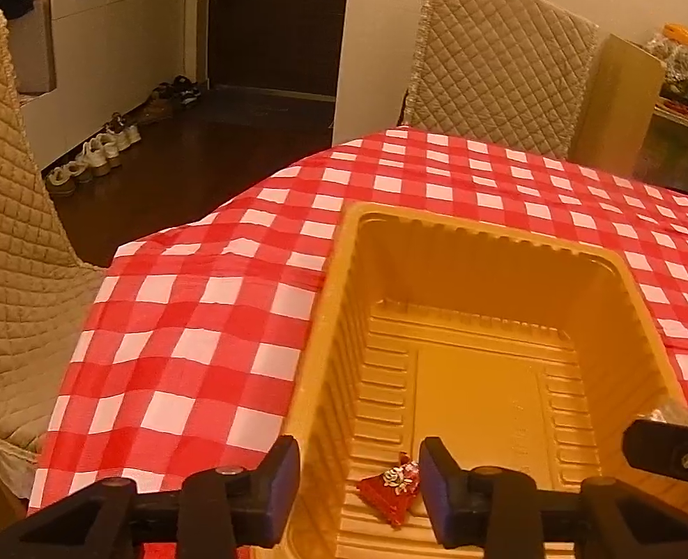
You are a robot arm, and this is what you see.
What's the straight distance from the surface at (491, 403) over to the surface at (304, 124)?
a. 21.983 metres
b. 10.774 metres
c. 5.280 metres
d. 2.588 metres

d. 2.588 metres

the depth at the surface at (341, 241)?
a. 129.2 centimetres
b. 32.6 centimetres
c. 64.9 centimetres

b. 32.6 centimetres

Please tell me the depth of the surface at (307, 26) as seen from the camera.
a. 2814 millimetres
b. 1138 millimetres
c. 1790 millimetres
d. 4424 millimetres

a. 2814 millimetres

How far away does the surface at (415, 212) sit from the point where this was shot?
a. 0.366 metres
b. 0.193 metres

a. 0.366 metres

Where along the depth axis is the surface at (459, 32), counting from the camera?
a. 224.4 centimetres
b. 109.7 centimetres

b. 109.7 centimetres

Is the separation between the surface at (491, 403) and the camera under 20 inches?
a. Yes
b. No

a. Yes

